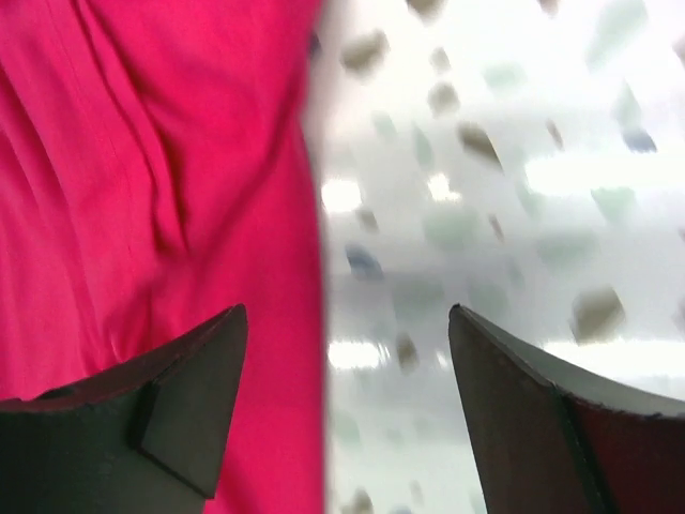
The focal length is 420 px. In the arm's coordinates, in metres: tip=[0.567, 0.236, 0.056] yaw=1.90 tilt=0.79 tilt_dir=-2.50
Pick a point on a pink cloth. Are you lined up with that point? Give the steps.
Pink cloth: at (157, 206)
Going straight down, the gripper lands at: (371, 295)
Gap right in the picture: about -0.103 m
Gap up in the picture: about 0.037 m
Picture right, in the arm's axes = (cos(yaw), sin(yaw)) = (cos(1.90), sin(1.90)) = (-0.323, 0.946)
Picture up, in the arm's axes = (-sin(yaw), cos(yaw)) = (-0.946, -0.323)
Move = gap right * picture right + gap up * picture up = -0.103 * (-0.323, 0.946) + 0.037 * (-0.946, -0.323) = (-0.002, -0.109) m
New position = tip + move = (0.567, 0.236) + (-0.002, -0.109) = (0.565, 0.127) m
Length of the move = sqrt((-0.002)^2 + (-0.109)^2) = 0.109 m
Lined up (within 0.02 m)? 0.109 >= 0.02, so no
